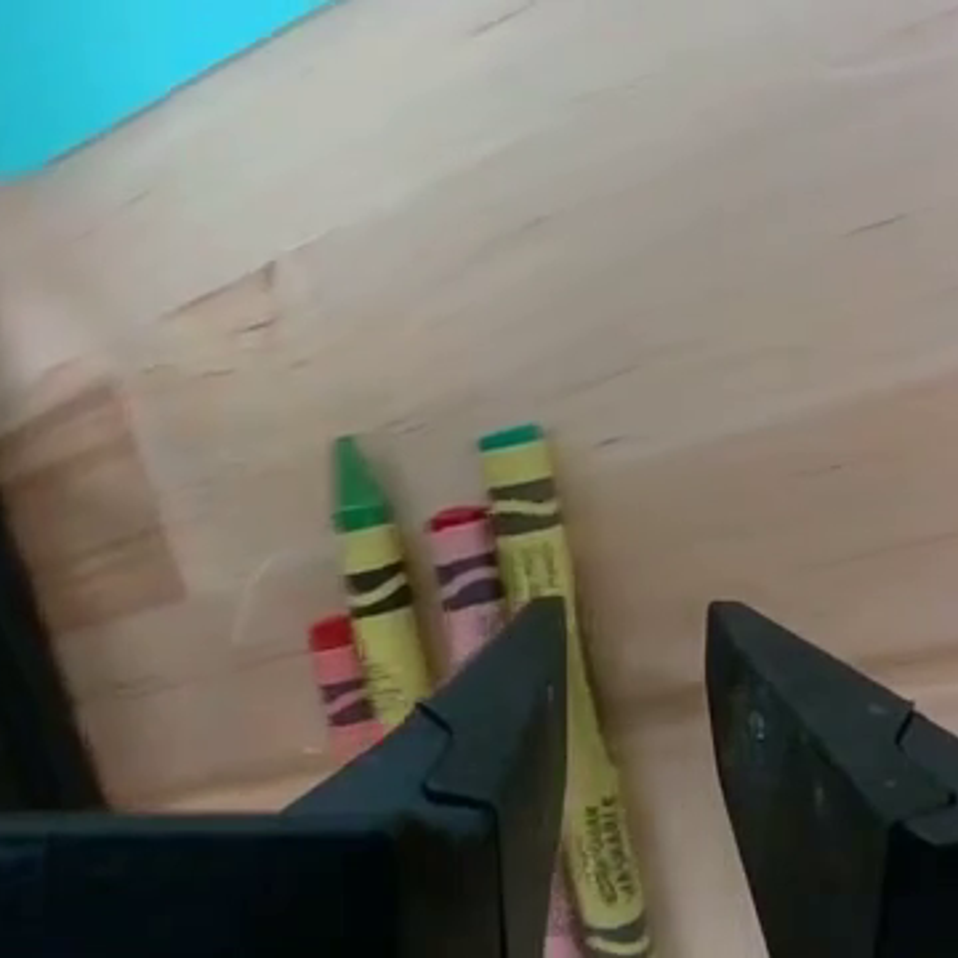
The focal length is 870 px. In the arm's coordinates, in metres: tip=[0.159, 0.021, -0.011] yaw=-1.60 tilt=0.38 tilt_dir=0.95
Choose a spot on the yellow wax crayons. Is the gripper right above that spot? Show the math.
Yellow wax crayons: at (530, 525)
Where the gripper would land: (649, 626)
Error right in the picture ≈ -0.015 m
Error up in the picture ≈ 0.014 m
Picture right, in the arm's axes = (cos(yaw), sin(yaw)) = (cos(-1.60), sin(-1.60)) = (-0.029, -1.000)
Picture up, in the arm's axes = (-sin(yaw), cos(yaw)) = (1.000, -0.029)
Move = error right × picture right + error up × picture up = -0.015 × (-0.029, -1.000) + 0.014 × (1.000, -0.029) = (0.014, 0.015) m
Goal = tip + move = (0.159, 0.021) + (0.014, 0.015) = (0.173, 0.036) m
Length of the move = √(0.014² + 0.015²) = 0.021 m
Lined up (within 0.02 m)? 0.021 ≥ 0.02, so no
